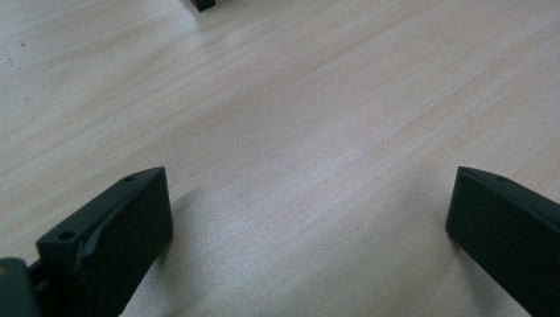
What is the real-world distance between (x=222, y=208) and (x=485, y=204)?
8.1 cm

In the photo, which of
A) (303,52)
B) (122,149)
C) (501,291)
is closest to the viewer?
(501,291)

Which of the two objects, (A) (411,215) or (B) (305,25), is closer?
(A) (411,215)

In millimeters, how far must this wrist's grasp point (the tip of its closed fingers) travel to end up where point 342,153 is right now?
18

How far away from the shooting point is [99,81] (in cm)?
13.2

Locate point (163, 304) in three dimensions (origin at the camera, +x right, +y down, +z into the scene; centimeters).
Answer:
(-3.8, 4.7, 9.2)

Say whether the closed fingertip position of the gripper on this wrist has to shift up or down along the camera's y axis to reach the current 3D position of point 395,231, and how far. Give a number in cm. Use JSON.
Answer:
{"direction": "down", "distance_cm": 1.9}

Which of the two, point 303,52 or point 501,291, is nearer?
point 501,291

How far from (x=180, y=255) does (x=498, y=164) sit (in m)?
0.126

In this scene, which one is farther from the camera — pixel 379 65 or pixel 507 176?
pixel 379 65

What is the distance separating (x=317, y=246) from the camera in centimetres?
10.0

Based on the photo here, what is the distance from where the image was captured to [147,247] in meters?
0.075

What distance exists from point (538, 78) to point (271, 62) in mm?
125

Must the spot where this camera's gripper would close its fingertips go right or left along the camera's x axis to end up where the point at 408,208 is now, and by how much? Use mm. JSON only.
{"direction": "right", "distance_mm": 38}

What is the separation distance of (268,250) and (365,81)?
0.087 meters

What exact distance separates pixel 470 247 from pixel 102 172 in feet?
0.424

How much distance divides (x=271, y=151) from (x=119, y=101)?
0.073 metres

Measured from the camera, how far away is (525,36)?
14.4 centimetres

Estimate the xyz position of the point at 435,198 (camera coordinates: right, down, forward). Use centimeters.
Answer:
(5.8, 1.5, 10.7)

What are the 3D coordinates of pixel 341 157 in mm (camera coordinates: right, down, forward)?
(24, 0, 115)

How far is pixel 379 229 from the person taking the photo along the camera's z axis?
10.2 centimetres

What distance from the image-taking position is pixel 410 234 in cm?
10.1

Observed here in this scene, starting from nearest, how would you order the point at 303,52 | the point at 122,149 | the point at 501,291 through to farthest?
the point at 501,291, the point at 122,149, the point at 303,52

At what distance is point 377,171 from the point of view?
0.112 meters

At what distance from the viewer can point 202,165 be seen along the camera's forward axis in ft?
0.372

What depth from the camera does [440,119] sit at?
4.84 inches

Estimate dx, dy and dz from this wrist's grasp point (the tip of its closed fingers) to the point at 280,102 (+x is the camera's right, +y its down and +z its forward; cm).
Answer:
(-0.9, -3.2, 1.3)
